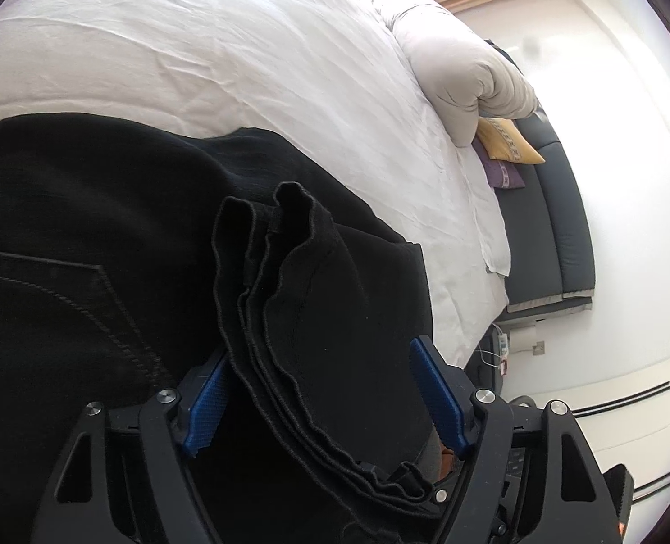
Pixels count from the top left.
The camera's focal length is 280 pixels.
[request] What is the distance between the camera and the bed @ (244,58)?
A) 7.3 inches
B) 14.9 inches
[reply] A) 7.3 inches
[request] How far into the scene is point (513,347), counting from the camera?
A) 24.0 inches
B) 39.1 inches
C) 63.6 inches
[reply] C) 63.6 inches
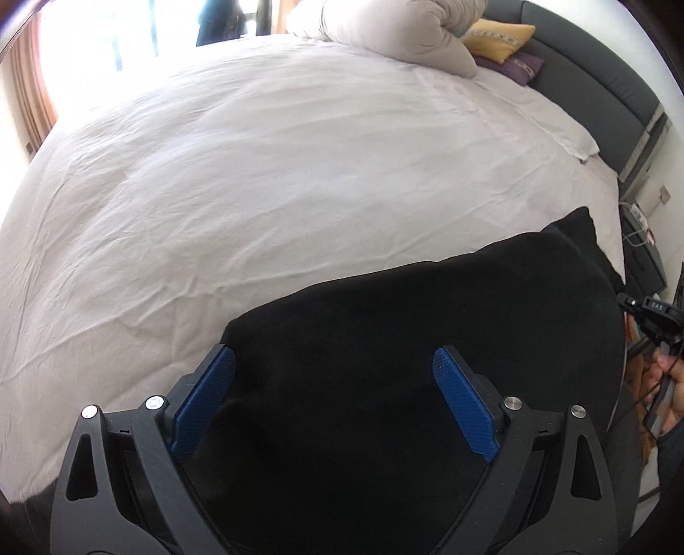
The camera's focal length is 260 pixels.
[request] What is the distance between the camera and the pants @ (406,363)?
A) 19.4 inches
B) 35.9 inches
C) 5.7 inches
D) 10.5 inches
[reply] C) 5.7 inches
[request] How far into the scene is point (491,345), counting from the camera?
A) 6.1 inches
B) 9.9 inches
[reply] A) 6.1 inches
